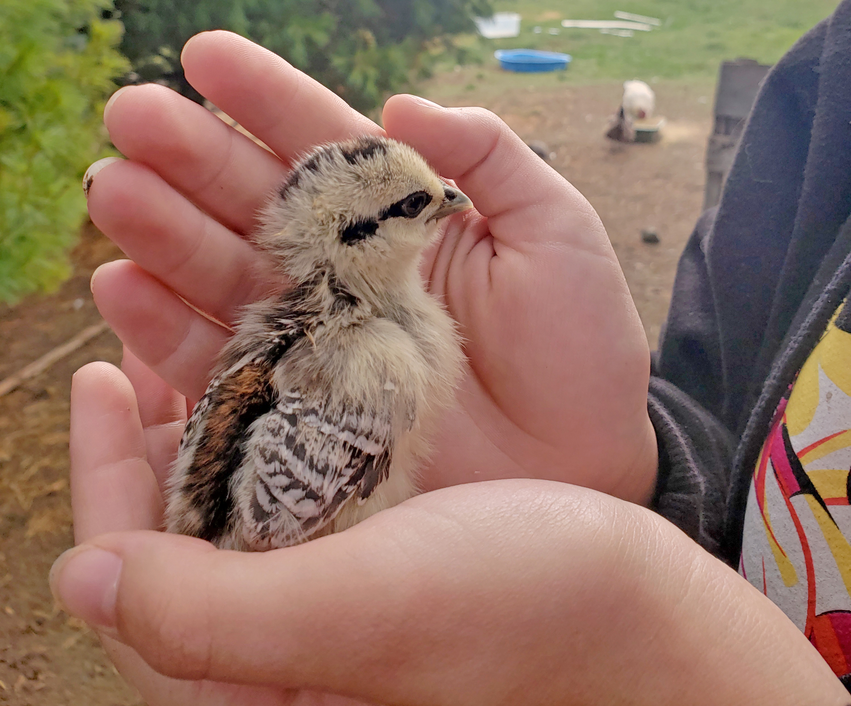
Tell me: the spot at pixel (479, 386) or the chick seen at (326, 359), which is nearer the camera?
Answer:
The chick seen at (326, 359).
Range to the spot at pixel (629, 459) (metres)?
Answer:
0.238 metres.
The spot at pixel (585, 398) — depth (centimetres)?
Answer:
22.3 centimetres.
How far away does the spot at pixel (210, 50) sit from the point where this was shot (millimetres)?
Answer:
218 millimetres.
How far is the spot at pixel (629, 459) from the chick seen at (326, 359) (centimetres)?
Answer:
9.0 centimetres.
